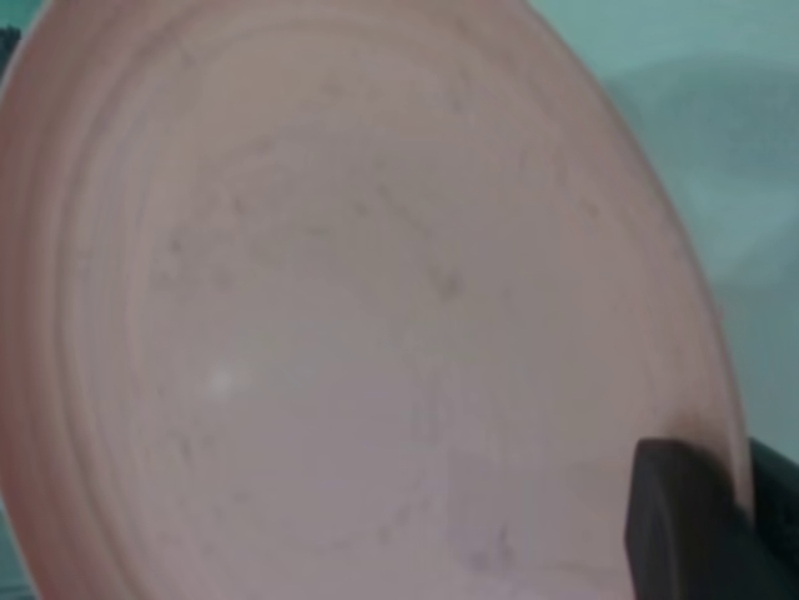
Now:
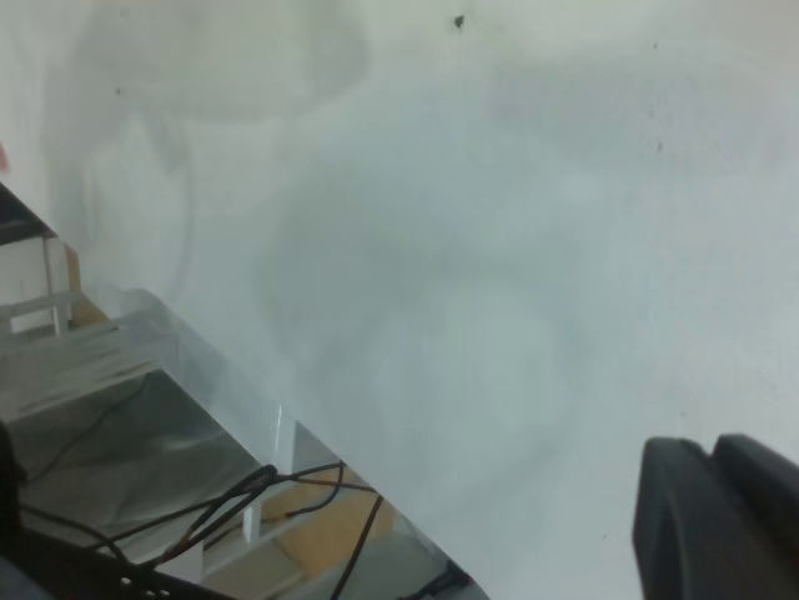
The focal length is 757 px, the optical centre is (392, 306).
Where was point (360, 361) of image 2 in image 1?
out of view
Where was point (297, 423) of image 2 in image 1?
out of view
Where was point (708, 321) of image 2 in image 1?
out of view
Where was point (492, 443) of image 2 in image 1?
out of view
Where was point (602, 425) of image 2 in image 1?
out of view
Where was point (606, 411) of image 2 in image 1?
out of view
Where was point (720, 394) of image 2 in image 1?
out of view
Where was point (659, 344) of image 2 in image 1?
out of view
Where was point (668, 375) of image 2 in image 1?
out of view
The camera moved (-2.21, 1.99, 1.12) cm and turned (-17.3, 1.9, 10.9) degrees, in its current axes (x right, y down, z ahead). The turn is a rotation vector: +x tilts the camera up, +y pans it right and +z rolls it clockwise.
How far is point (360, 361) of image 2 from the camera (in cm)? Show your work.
In image 1: out of view, so can't triangulate
Depth by eye ≈ 37.3 cm
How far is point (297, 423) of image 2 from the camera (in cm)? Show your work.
In image 1: out of view, so can't triangulate
Depth by eye ≈ 43.9 cm
